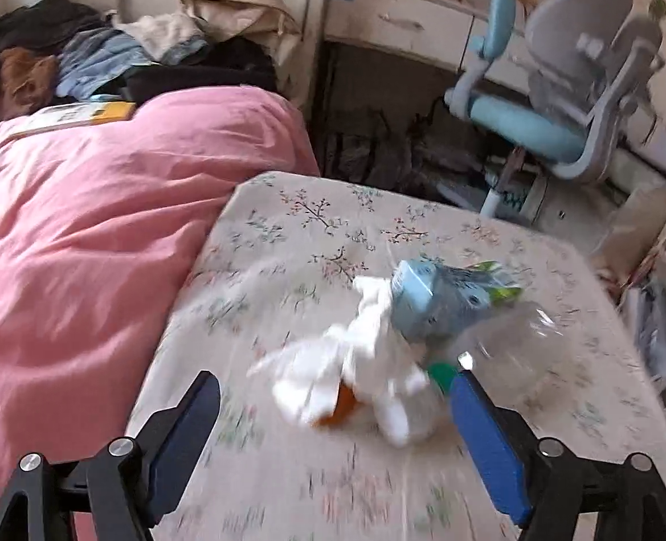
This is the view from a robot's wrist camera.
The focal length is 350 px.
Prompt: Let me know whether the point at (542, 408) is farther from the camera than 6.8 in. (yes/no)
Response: yes

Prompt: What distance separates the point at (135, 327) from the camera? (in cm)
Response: 22.1 cm.

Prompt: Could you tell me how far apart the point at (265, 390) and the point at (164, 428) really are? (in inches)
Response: Straight line: 5.9 in.

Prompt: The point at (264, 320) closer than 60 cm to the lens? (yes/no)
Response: yes

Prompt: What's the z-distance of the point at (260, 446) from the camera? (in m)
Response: Approximately 0.188 m.

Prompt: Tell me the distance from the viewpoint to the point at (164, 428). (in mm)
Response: Its depth is about 75 mm.

